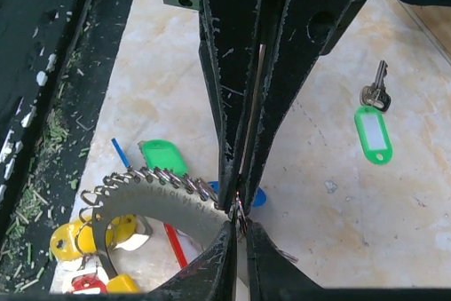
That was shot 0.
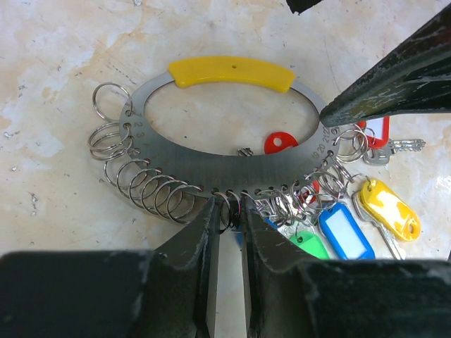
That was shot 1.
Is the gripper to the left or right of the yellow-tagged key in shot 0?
right
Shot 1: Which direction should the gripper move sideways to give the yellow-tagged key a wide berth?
left
